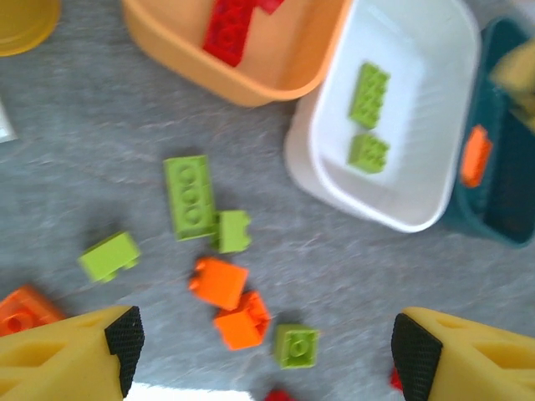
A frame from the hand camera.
Q: Looking through the wrist camera, on which side of the gripper would you not find the small green brick at x=372, y=85: left or right?
A: left
Q: With the camera held level facing south, which way from centre lies the small green brick at x=372, y=85, west or east?
A: west
Q: Within the frame, could more equal-width items be lined up side by side to the left of the lime green brick at x=118, y=252 than to its right?
A: no
Q: If the small green brick at x=372, y=85 and the lime green brick at x=118, y=252 swapped places, would the small green brick at x=372, y=85 end up closer to the camera than it is now?
A: yes
Q: If the arm must stay on the far side of the lime green brick at x=118, y=252 from the red lego at x=227, y=31, which side of the lime green brick at x=118, y=252 should it be on, left or right?
A: left
